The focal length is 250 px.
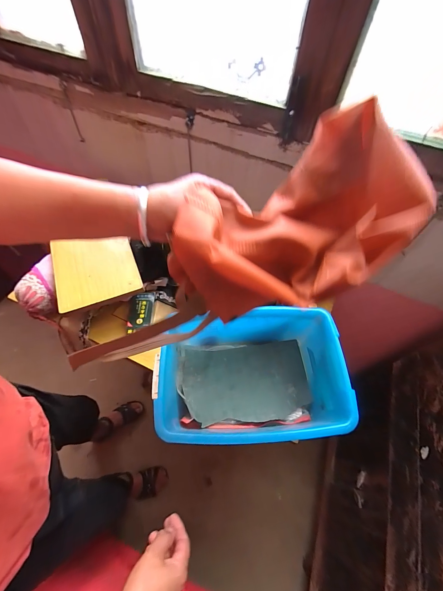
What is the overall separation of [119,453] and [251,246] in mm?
1207

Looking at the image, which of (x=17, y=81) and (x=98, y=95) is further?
(x=17, y=81)

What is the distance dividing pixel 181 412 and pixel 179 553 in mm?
194

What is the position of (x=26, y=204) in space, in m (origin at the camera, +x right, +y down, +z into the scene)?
(-0.190, -0.089, 0.247)

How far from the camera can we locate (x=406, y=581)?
0.470m

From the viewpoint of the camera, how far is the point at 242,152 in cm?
57.3

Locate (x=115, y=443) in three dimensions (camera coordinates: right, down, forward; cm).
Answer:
(-46.6, 65.7, 110.2)

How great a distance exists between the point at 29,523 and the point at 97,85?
812mm

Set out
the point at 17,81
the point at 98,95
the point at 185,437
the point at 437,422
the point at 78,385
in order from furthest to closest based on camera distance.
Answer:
the point at 78,385
the point at 17,81
the point at 98,95
the point at 437,422
the point at 185,437

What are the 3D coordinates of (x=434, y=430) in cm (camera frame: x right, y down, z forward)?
(46.7, 29.8, 53.5)

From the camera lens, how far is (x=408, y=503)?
0.533 meters

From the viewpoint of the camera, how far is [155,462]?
1.116m

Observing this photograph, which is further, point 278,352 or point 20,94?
point 20,94

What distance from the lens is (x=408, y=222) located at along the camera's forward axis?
0.597ft

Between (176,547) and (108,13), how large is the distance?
853mm

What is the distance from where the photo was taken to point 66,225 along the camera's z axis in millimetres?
264

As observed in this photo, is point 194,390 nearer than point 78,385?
Yes

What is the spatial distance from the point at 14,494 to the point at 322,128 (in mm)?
512

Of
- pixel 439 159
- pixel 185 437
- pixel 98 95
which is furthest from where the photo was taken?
pixel 98 95

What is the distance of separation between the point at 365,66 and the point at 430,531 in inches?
32.69

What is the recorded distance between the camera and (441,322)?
626 mm

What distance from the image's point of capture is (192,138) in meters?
0.596

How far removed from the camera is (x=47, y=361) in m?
1.093
